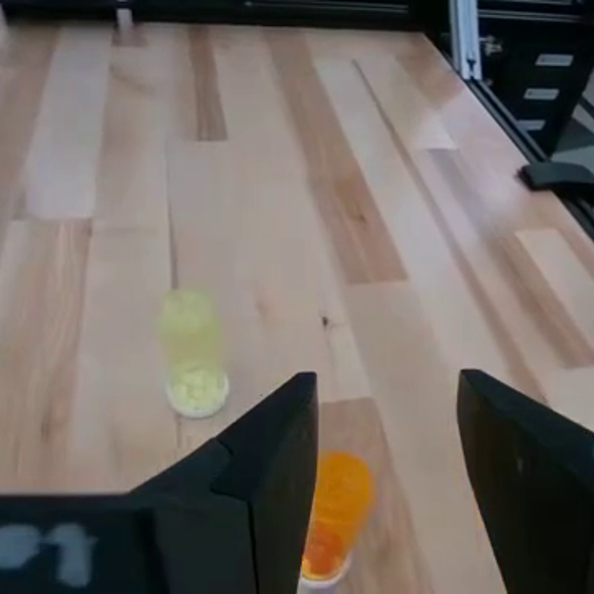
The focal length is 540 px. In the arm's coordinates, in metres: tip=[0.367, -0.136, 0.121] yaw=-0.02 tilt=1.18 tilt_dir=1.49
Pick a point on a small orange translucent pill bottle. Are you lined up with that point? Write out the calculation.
Small orange translucent pill bottle: at (344, 497)
Going straight down, the gripper lands at: (349, 533)
Gap right in the image: about -0.002 m
Gap up in the image: about 0.010 m
Image right, in the arm's axes = (cos(yaw), sin(yaw)) = (cos(-0.02), sin(-0.02)) = (1.000, -0.020)
Image up, in the arm's axes = (-sin(yaw), cos(yaw)) = (0.020, 1.000)
Move = gap right * image right + gap up * image up = -0.002 * (1.000, -0.020) + 0.010 * (0.020, 1.000) = (-0.002, 0.010) m
New position = tip + move = (0.367, -0.136) + (-0.002, 0.010) = (0.365, -0.126) m
Length of the move = sqrt((-0.002)^2 + 0.010^2) = 0.010 m
Lined up (within 0.02 m)? 0.010 < 0.02, so yes
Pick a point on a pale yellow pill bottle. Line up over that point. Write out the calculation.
Pale yellow pill bottle: at (188, 320)
Going straight down, the gripper lands at: (349, 533)
Gap right in the image: about -0.060 m
Gap up in the image: about 0.074 m
Image right, in the arm's axes = (cos(yaw), sin(yaw)) = (cos(-0.02), sin(-0.02)) = (1.000, -0.020)
Image up, in the arm's axes = (-sin(yaw), cos(yaw)) = (0.020, 1.000)
Move = gap right * image right + gap up * image up = -0.060 * (1.000, -0.020) + 0.074 * (0.020, 1.000) = (-0.059, 0.075) m
New position = tip + move = (0.367, -0.136) + (-0.059, 0.075) = (0.308, -0.061) m
Length of the move = sqrt((-0.059)^2 + 0.075^2) = 0.095 m
Lined up to begin with (within 0.02 m)? 0.095 >= 0.02, so no
